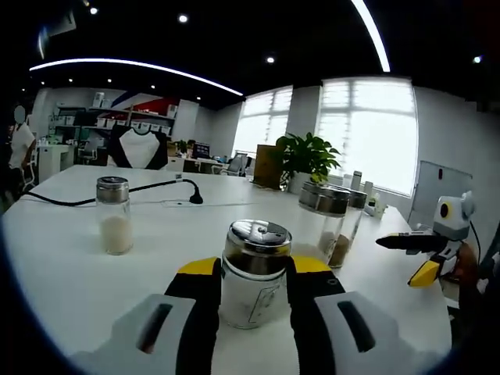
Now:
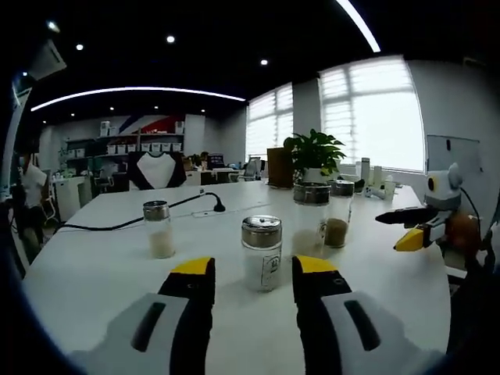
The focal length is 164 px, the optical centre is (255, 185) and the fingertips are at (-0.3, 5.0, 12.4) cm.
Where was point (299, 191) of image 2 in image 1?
[310, 192]
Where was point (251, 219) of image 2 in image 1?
[244, 226]
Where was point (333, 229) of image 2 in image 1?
[334, 245]
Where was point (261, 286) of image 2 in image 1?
[248, 323]
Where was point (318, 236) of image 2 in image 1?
[325, 256]
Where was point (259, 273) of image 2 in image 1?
[249, 309]
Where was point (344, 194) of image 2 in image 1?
[354, 205]
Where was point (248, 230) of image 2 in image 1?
[238, 241]
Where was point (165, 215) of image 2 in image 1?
[122, 198]
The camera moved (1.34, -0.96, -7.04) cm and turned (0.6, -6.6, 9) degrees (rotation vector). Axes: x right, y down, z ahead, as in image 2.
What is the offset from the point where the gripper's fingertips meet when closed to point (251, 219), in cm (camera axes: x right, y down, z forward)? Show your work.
In image 1: (244, 226)
Lens distortion: small
With the camera's turn undone = (244, 226) rotated by (-0.6, 6.6, -9) degrees = (270, 228)
Disparity in x = 270 − 251 = 19 px
Pixels from centre = 270 − 255 = 15 px
Depth = (focal length × move right − pixels from centre × move ahead) ÷ disparity = (164 × 1.34 − 15 × (-7.04)) ÷ 19 = (219.76 − (-105.6)) ÷ 19 = 325.36 ÷ 19 = 17.1 cm
Right of the camera = (x − centre x) × depth ÷ focal length = (251 − 255) × 17.1 ÷ 164 = -0.4 cm
Down from the camera = (y − centre y) × depth ÷ focal length = (219 − 185) × 17.1 ÷ 164 = 3.5 cm
Offset = (right, down, depth) − fingertips = (-0.4, 3.5, 17.1) − (-0.3, 5.0, 12.4) = (-0.1, -1.5, 4.7) cm
Would the fingertips close on that exact spot? no
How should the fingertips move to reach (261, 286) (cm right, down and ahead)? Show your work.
In image 1: (248, 323)
Lens distortion: too large to triangulate
Estimated depth ≈ 16.2 cm
Right of the camera ≈ 0.7 cm
Down from the camera ≈ 11.5 cm
Offset = (right, down, depth) − fingertips = (0.7, 11.5, 16.2) − (-0.3, 5.0, 12.4) = (1.0, 6.5, 3.8) cm
Would the fingertips close on that exact spot? no
